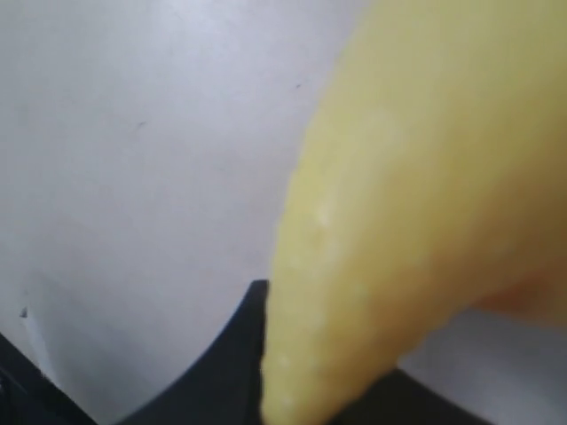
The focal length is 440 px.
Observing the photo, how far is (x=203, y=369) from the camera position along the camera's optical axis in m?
0.078

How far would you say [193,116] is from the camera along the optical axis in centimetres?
18.4

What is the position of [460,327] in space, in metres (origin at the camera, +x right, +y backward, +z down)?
(0.058, -0.145, 0.037)

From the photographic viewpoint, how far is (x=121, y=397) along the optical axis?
0.291 m

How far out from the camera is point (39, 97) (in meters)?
0.247

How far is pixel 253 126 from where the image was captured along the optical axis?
168 mm

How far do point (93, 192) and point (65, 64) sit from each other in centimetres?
6.9

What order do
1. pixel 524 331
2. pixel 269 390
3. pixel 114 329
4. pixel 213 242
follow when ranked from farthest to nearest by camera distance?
pixel 114 329 → pixel 213 242 → pixel 524 331 → pixel 269 390

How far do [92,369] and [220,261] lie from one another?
0.544 ft

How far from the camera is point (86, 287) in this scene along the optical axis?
0.910ft

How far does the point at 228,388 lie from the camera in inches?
2.80

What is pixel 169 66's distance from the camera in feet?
0.600

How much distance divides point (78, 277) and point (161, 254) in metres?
0.089

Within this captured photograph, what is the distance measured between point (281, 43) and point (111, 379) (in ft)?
0.806

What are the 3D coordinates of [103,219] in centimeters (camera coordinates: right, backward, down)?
(-10.0, -24.6, 0.4)

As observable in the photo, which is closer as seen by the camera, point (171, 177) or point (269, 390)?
point (269, 390)

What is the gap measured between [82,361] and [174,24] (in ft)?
0.796

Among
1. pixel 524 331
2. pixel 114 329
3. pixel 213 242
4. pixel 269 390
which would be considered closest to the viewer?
pixel 269 390

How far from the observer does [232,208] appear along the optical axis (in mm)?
187

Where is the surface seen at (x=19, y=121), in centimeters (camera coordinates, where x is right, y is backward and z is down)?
(-16.0, -26.6, -5.6)

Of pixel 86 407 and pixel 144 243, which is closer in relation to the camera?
pixel 144 243

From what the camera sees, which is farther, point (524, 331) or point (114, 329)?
point (114, 329)
